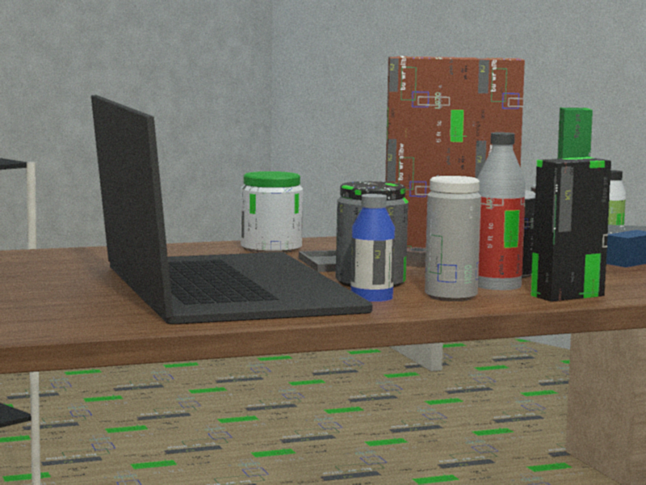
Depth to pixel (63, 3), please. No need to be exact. 5.5 m or so.
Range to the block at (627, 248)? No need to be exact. Close to 1.9 m.
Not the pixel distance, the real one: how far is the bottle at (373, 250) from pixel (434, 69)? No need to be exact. Around 0.4 m.
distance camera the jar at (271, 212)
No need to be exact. It's about 2.0 m away.
